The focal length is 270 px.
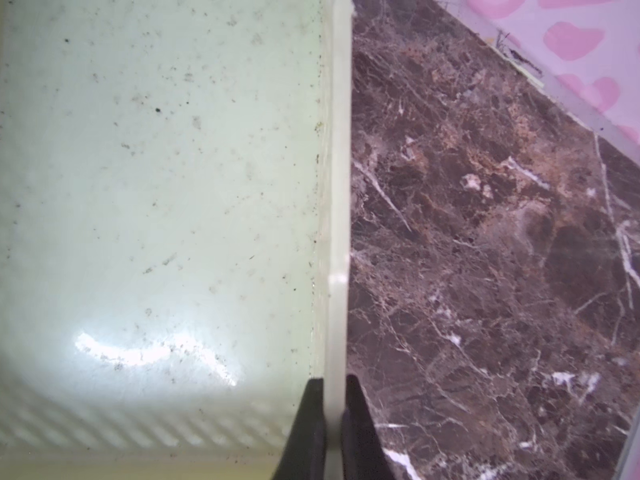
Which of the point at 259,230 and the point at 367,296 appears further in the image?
the point at 367,296

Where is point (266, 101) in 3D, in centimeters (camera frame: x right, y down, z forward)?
(-3.3, -8.2, 17.1)

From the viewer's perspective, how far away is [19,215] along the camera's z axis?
15.5cm

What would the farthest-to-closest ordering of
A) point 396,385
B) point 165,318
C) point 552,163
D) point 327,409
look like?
point 552,163 → point 396,385 → point 165,318 → point 327,409

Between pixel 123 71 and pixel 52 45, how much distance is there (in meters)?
0.039

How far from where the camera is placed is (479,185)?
0.205 meters

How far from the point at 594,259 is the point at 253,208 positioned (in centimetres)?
27.4

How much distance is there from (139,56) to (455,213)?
227mm

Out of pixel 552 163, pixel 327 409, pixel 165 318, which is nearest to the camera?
pixel 327 409

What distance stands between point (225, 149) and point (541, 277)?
0.249m

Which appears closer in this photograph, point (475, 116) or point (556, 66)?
point (475, 116)

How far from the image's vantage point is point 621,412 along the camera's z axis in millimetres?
212

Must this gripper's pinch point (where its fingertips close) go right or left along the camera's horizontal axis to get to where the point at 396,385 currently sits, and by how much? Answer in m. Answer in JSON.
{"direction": "right", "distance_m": 0.051}

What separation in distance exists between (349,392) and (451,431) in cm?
16.4

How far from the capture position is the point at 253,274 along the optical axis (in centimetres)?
16.5

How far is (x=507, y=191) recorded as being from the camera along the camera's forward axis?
20.8 centimetres

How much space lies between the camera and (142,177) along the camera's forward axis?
160 millimetres

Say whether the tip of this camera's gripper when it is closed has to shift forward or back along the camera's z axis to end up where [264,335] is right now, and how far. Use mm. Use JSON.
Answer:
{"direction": "forward", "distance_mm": 70}

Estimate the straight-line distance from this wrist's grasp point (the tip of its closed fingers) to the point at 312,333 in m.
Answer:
0.072

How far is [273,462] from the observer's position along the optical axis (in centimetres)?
16.2

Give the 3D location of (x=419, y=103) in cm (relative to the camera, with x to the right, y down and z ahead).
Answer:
(7.5, -9.6, 20.1)

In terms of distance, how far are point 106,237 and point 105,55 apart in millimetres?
98

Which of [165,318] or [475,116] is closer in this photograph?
[165,318]

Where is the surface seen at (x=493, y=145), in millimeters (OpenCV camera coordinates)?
(137, -69, 208)

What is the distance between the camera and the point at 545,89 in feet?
0.739

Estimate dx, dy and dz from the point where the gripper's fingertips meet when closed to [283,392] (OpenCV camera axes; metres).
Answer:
(-0.025, 0.037, 0.071)

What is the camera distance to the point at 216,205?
6.44 inches
